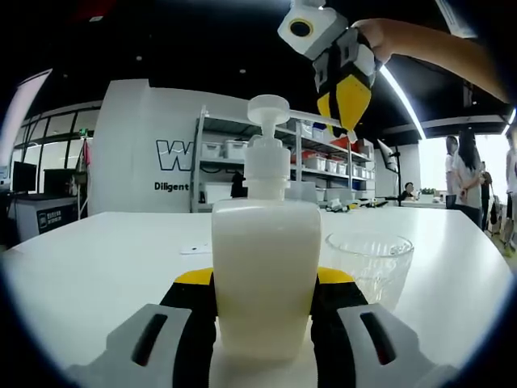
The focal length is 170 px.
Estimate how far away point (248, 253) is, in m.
0.078
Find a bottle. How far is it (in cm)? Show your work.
Location: (266, 236)
Edge pixels: (212, 227), (320, 227)
Size in pixels = 320 - 212 = 108 px
True size: about 5.4 cm
Distance from the camera = focal length * true size / size in pixels = 170 * 5.4 / 108 = 8.5 cm
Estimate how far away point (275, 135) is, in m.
2.605
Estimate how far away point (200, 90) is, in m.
2.360
